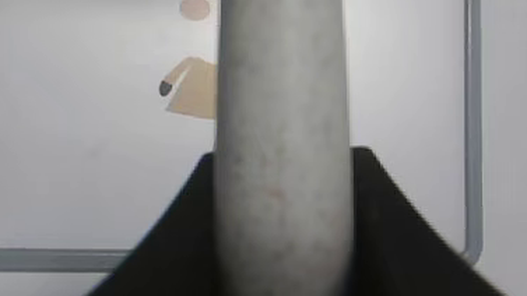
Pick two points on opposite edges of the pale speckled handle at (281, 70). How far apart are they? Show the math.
Actual size ~ 1.7 cm
Edges: (218, 72), (345, 68)
Size in the image = sqrt((345 - 218)**2 + (72 - 68)**2) = 127 px
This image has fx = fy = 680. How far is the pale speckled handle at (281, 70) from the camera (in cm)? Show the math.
Depth = focal length * actual size / size in the image = 680 * 1.7 / 127 = 9.1 cm
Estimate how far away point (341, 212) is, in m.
0.091
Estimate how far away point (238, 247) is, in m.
0.087
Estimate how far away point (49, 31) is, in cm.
28.8
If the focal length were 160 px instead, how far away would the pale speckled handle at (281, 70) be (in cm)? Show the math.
Depth = focal length * actual size / size in the image = 160 * 1.7 / 127 = 2.1 cm
